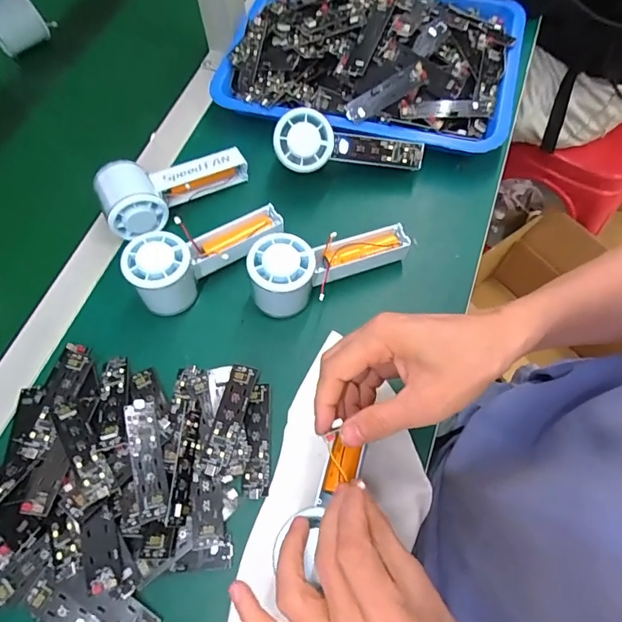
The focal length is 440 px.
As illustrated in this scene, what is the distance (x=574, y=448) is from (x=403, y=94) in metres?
0.38

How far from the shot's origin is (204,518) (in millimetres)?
337

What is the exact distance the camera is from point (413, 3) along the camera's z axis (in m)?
0.49

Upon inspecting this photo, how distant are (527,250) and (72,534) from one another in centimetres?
103.7

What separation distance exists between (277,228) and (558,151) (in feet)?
2.40

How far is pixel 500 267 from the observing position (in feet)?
3.70

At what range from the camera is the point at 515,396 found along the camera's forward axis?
46.1cm

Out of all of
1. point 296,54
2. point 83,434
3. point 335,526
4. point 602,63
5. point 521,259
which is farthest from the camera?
point 521,259

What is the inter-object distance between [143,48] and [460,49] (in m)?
0.47

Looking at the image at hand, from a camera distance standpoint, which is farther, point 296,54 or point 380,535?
point 296,54

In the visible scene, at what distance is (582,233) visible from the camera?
3.179 feet

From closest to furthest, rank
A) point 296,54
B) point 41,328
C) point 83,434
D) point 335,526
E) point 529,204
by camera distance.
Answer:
point 335,526 → point 83,434 → point 41,328 → point 296,54 → point 529,204

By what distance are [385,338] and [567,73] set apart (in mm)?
776

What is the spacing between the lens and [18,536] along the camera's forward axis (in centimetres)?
32.7

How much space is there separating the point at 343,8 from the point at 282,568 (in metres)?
0.53

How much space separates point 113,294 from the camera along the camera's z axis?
433 mm

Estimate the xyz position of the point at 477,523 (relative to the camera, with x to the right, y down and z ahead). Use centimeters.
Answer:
(15.3, 19.5, 40.5)

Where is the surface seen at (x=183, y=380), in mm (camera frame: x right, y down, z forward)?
(-112, 61, 389)

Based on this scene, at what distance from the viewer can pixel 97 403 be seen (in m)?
0.37

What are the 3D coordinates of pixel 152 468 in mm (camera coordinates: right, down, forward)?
(-122, 121, 339)

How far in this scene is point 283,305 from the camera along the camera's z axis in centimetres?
40.4

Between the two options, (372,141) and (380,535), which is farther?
(372,141)

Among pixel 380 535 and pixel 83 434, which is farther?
pixel 83 434
